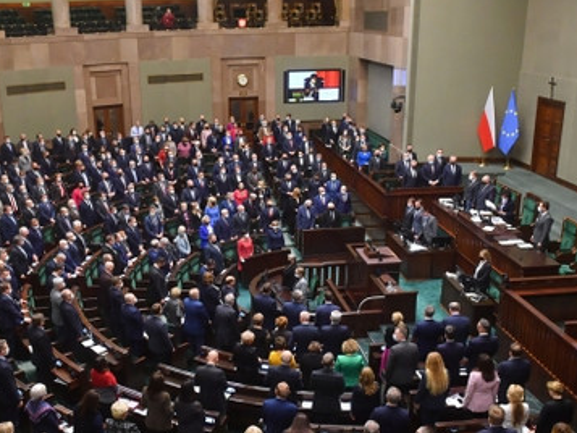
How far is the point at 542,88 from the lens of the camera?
62.2 feet

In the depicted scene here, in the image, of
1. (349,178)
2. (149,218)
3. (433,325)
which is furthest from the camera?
(349,178)

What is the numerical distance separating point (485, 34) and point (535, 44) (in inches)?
52.9

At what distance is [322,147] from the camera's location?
2097 cm

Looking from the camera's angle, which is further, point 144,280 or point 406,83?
point 406,83

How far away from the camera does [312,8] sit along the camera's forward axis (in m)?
25.9

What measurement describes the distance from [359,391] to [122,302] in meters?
3.82

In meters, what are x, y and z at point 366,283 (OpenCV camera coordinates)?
(1.34, 1.17, 12.53)

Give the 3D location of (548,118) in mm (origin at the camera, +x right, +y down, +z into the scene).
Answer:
(6478, -2429, 18557)

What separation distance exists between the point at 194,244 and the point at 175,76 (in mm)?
11114

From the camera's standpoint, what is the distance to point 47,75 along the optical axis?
21.6m

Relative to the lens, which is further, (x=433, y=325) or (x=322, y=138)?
(x=322, y=138)

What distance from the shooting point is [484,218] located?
13624 millimetres

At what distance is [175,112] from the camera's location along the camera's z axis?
24.4 metres

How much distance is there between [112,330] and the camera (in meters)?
9.94

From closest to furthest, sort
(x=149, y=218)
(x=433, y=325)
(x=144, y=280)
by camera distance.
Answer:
(x=433, y=325), (x=144, y=280), (x=149, y=218)

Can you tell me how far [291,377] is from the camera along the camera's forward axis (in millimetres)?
7200

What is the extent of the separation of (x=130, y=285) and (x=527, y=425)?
6366 millimetres

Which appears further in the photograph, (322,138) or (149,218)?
(322,138)

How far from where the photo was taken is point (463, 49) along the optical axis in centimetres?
2006

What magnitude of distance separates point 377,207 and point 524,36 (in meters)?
7.36

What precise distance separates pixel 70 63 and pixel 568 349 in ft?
58.9

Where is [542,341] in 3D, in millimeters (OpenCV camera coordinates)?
(3235, 1611, 9360)
